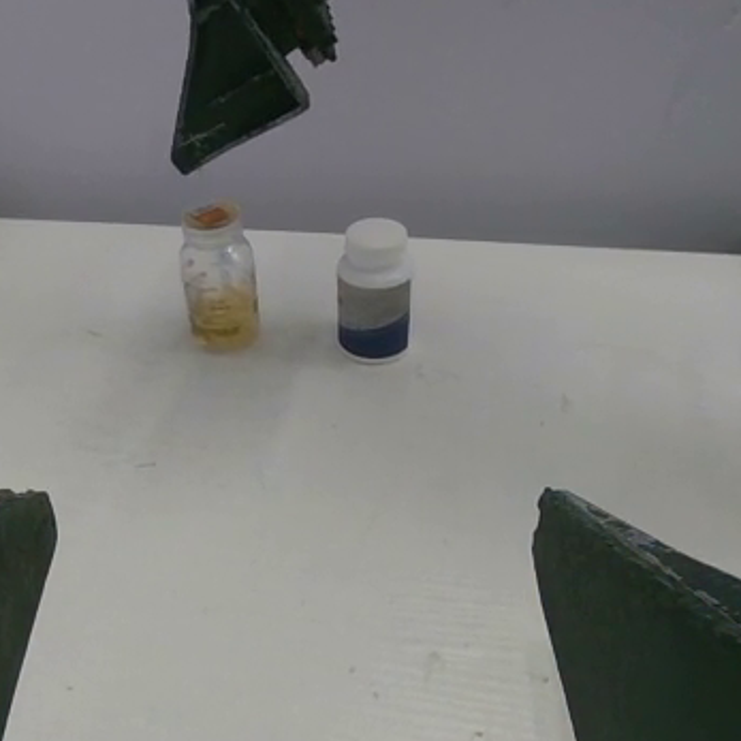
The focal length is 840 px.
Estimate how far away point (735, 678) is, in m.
0.079
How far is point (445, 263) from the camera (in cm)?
65.9
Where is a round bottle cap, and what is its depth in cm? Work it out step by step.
Pixel: (376, 242)
Opposite edges: (347, 243), (406, 243)
Apparent size = 406 - 347 = 59 px
Actual size ~ 3.7 cm
Distance from the camera = focal length * actual size / apparent size = 840 * 3.7 / 59 = 52.7 cm
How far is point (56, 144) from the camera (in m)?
0.762
